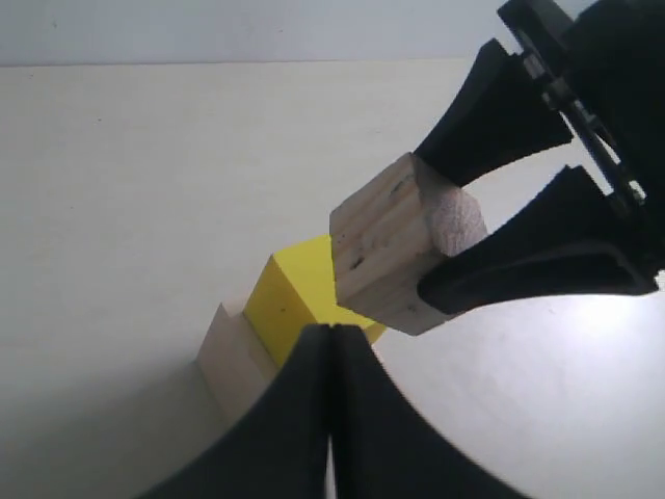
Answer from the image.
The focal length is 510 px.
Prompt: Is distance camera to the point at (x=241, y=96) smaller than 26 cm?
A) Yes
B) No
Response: B)

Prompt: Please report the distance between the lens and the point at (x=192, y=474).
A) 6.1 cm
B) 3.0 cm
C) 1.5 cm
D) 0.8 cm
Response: A)

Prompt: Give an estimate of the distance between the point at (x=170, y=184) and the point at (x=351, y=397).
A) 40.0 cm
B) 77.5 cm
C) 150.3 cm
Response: A)

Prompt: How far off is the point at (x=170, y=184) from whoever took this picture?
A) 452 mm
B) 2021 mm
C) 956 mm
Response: A)

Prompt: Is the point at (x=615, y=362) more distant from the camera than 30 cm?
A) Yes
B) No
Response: A)

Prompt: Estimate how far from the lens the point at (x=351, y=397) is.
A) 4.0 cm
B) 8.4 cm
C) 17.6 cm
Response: B)

